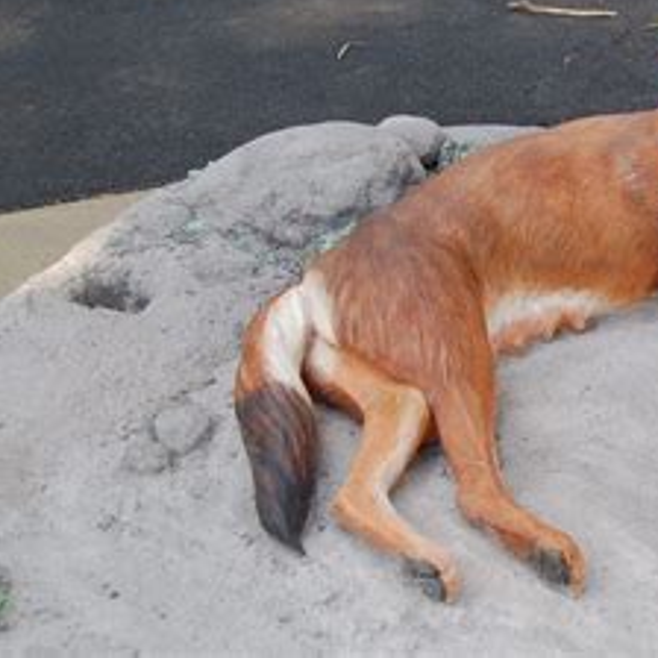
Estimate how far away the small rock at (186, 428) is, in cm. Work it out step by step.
Edges: (150, 425), (214, 425)
Physical size: about 9.7 cm
Size in the image = 214 - 150 = 64 px
Focal length: about 1770 px
Distance = focal length * physical size / size in the image = 1770 * 9.7 / 64 = 268.3 cm
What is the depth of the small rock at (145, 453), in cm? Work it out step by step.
Edges: (123, 456), (173, 456)
Physical size: about 7.3 cm
Size in the image = 173 - 123 = 50 px
Distance = focal length * physical size / size in the image = 1770 * 7.3 / 50 = 258.4 cm
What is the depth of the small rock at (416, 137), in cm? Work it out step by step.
Edges: (382, 119), (435, 166)
Physical size: about 14.0 cm
Size in the image = sqrt((435 - 382)^2 + (166 - 119)^2) = 71 px
Distance = focal length * physical size / size in the image = 1770 * 14.0 / 71 = 349.0 cm
